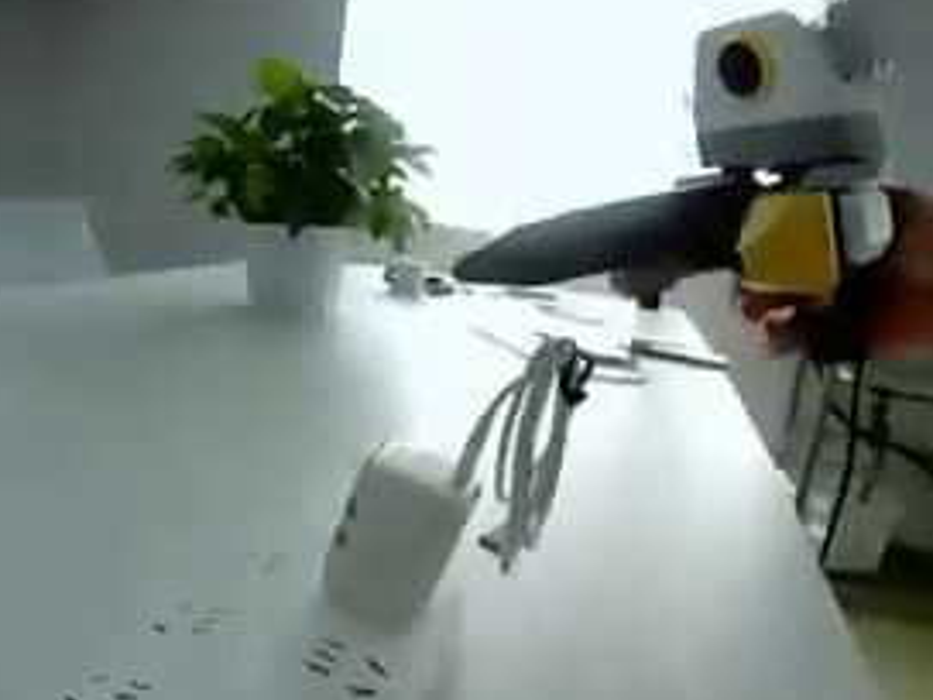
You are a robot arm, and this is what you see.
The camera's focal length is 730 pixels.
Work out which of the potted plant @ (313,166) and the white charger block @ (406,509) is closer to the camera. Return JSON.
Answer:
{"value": "white charger block"}
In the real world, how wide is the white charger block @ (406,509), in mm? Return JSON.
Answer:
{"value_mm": 37}
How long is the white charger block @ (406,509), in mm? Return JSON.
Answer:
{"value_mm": 59}
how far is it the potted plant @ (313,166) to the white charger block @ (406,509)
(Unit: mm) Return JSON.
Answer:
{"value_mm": 777}
